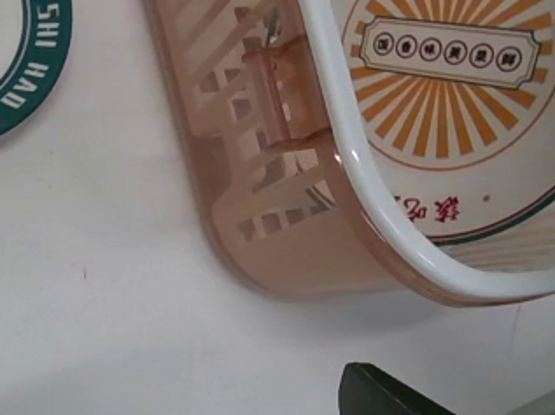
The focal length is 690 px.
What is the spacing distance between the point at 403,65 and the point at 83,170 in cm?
19.0

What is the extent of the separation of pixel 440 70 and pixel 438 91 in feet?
0.036

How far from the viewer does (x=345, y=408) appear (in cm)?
14.6

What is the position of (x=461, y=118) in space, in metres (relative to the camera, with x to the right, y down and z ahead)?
(0.097, -0.047, 0.396)

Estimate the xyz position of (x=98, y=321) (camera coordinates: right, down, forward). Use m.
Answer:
(-0.102, 0.065, 0.381)

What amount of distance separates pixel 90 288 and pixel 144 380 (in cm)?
6.3

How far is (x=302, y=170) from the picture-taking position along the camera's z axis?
33.5cm

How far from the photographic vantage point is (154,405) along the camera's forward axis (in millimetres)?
388

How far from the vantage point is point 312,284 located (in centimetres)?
40.0

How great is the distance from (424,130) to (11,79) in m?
0.230

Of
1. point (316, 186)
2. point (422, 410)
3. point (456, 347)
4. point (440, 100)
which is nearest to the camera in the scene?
point (422, 410)

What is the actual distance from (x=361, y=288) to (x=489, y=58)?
0.449 ft

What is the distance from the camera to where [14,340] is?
34.8cm

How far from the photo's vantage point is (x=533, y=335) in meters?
0.624

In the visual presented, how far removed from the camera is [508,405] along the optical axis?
58.2 centimetres

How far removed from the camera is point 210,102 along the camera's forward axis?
403 millimetres

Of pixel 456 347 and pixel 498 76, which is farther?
pixel 456 347

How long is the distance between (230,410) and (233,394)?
0.034 feet

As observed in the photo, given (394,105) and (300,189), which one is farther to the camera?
(394,105)

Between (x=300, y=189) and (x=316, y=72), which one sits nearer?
(x=316, y=72)

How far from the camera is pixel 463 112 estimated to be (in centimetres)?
39.6

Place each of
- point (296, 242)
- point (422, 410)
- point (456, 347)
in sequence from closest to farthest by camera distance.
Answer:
point (422, 410) < point (296, 242) < point (456, 347)

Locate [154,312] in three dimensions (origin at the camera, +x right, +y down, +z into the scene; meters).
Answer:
(-0.073, 0.063, 0.405)
